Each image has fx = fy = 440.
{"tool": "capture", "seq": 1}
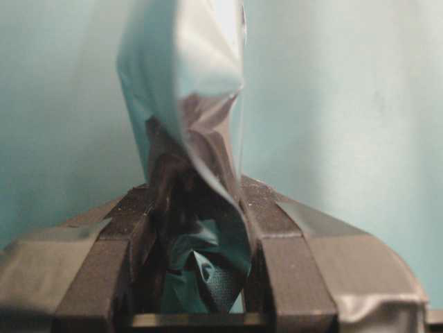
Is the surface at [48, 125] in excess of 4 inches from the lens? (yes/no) Yes
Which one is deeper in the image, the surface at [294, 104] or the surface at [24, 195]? The surface at [294, 104], it's more distant.
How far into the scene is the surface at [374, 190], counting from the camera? It's roughly 6.4 inches from the lens.
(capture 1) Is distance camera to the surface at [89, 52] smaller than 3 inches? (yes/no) No
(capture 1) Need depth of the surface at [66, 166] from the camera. The camera is 6.1 inches from the surface at [66, 166].
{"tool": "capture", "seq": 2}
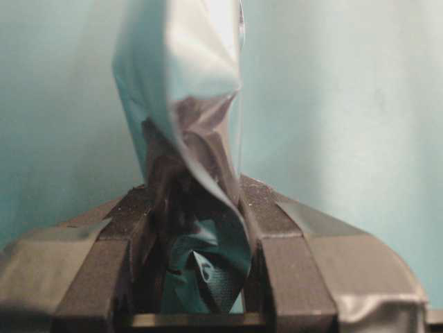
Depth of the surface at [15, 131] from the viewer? It's 6.3 inches away.
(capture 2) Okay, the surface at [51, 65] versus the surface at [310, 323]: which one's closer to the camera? It's the surface at [310, 323].
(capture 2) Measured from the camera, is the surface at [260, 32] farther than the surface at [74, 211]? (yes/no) Yes
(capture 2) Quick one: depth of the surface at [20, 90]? Its depth is about 6.6 inches.
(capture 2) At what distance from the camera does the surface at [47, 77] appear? About 6.7 inches from the camera.
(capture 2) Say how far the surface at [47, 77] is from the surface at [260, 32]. It's about 3.6 inches.
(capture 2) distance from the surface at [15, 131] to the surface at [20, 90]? approx 0.7 inches
